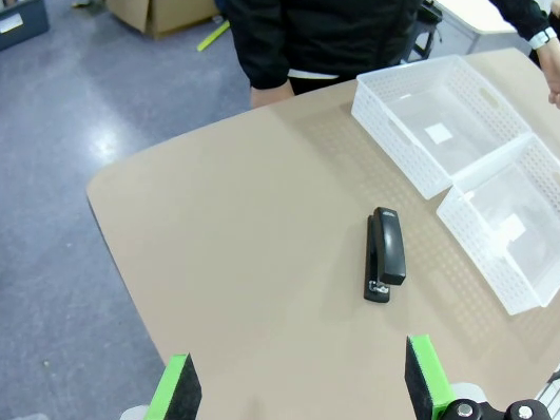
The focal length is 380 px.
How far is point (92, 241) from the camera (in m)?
1.39
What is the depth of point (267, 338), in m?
0.42
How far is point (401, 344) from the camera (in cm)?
43.8
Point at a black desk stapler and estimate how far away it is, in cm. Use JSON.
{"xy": [386, 260], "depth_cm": 42.1}
